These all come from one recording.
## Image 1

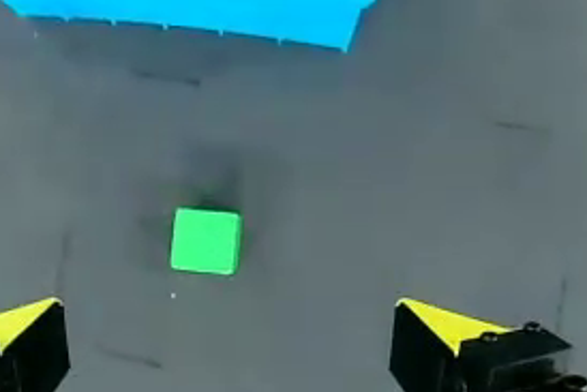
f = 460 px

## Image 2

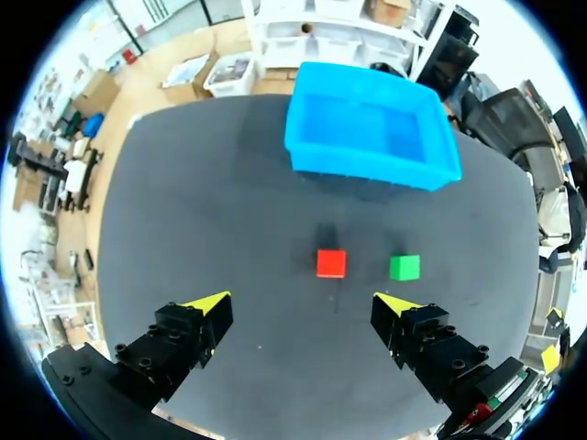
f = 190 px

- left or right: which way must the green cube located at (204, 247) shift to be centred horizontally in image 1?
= right
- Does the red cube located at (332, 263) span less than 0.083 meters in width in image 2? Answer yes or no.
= yes
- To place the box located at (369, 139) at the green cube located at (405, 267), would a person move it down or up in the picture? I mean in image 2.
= down
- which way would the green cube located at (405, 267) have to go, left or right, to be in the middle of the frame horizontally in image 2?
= left
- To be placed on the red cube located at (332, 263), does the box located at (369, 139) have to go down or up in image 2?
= down
